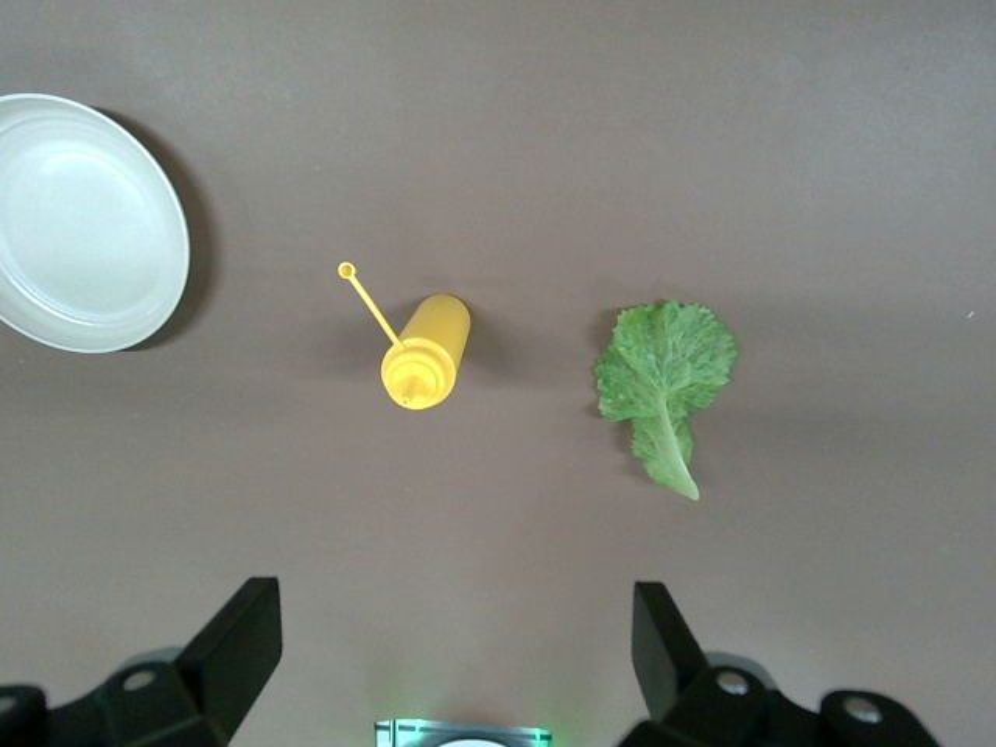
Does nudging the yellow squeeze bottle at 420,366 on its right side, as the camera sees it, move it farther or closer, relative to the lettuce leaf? farther
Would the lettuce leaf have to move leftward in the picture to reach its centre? yes
